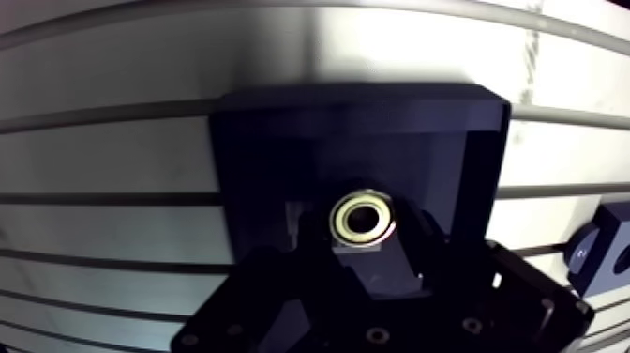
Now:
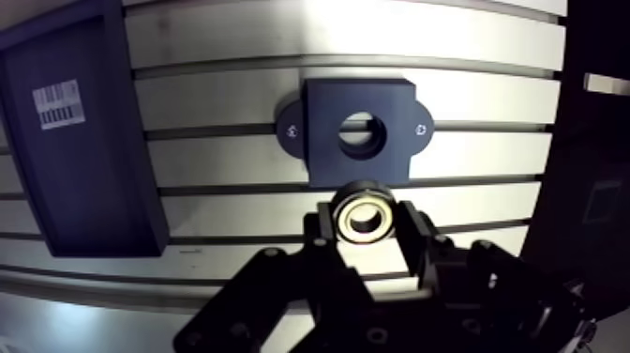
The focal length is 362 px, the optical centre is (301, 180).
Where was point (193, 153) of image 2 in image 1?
hidden
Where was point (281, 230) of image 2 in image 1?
hidden
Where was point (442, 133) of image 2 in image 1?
out of view
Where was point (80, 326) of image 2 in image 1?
out of view
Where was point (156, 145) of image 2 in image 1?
hidden
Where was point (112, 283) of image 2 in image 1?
out of view
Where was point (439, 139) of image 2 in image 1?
out of view
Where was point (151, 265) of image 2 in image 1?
out of view
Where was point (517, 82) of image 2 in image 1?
out of view
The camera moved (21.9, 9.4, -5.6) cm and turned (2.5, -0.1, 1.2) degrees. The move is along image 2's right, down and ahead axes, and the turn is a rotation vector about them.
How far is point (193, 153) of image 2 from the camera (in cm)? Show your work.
Match in image 1: hidden, so can't triangulate
Depth ≈ 27.3 cm
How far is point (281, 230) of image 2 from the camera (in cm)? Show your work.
Match in image 1: hidden, so can't triangulate
Depth ≈ 30.5 cm
